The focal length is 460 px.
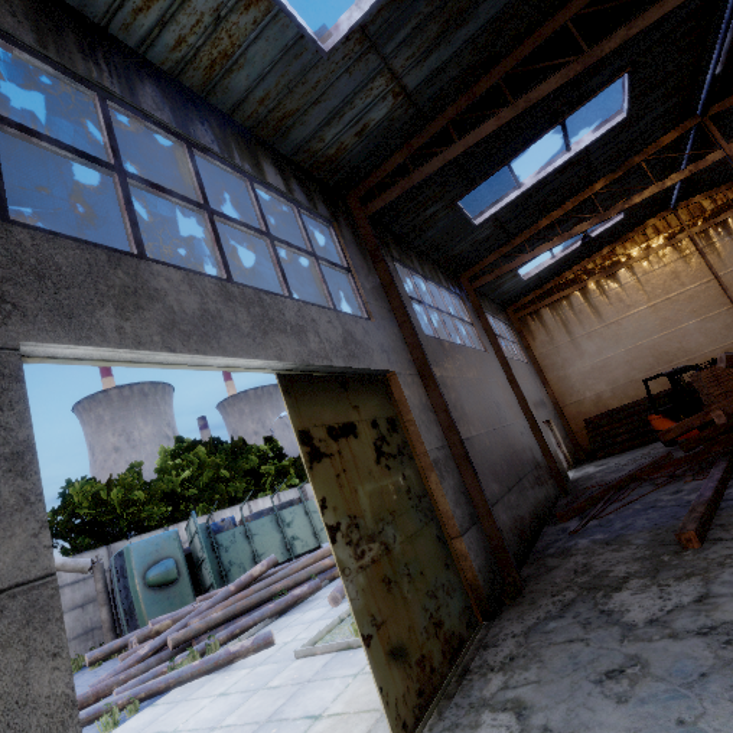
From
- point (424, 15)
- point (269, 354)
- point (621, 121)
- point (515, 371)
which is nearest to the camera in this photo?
point (269, 354)

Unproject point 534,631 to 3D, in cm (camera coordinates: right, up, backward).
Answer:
(209, -331, -604)

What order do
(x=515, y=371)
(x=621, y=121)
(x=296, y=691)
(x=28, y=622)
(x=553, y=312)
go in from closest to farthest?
(x=28, y=622)
(x=296, y=691)
(x=621, y=121)
(x=515, y=371)
(x=553, y=312)

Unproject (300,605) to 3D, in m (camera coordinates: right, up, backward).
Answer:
(-1.87, -6.68, -13.10)

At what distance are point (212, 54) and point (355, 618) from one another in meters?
6.79

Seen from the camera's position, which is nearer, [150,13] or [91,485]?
[150,13]

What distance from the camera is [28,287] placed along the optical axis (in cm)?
293

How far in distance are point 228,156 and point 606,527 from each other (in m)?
9.53

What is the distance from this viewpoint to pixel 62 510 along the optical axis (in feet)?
70.0

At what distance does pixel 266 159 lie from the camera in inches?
275

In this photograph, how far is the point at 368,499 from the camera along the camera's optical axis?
5.77 m

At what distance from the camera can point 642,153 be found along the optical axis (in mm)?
14101

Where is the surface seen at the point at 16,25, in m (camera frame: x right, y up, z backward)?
(-3.06, 2.98, -3.78)

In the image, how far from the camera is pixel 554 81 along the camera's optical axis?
769cm

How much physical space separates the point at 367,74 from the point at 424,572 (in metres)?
7.31

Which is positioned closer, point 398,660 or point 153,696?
point 398,660

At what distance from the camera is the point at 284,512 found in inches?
826

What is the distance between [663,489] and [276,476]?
27136 millimetres

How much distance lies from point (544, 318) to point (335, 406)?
1939 centimetres

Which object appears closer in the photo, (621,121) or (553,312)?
(621,121)

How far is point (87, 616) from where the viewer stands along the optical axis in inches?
680

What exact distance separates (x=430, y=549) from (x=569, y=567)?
114 inches

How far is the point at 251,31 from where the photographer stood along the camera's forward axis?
18.4ft
